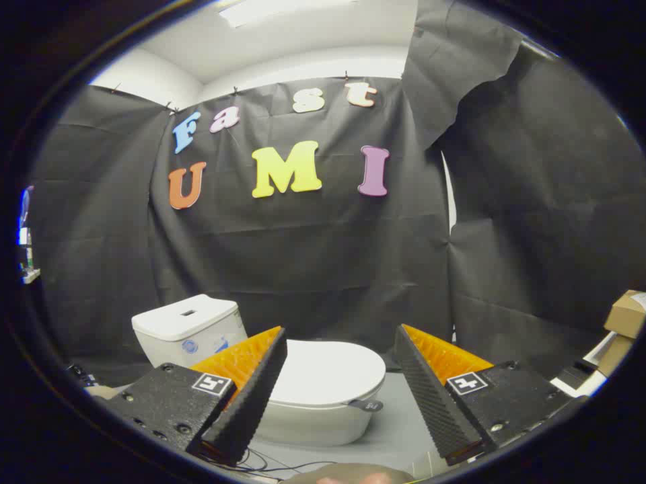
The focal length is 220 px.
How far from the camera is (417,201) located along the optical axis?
102.3 centimetres

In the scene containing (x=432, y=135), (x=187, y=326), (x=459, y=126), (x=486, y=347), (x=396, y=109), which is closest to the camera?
(x=187, y=326)

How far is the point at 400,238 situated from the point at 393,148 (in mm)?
597

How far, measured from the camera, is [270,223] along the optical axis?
120.3 cm

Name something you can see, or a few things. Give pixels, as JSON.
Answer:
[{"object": "toilet", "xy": [311, 396]}, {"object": "lid", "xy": [328, 373]}]

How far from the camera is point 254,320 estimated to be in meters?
1.277

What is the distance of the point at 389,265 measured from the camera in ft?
3.760

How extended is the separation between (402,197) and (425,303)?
67.8cm

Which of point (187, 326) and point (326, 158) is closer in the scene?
point (187, 326)

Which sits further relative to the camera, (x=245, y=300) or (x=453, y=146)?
(x=245, y=300)

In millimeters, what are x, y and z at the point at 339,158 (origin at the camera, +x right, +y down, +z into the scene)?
(84, -542, 1137)

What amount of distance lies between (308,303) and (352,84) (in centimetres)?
169.6

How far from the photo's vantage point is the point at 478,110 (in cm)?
51.4

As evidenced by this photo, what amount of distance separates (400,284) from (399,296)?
86mm

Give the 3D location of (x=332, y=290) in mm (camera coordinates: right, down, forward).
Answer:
(52, 316, 1201)

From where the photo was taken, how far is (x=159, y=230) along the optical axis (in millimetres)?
1260

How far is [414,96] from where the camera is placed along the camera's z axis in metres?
0.927

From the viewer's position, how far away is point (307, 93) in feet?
3.784
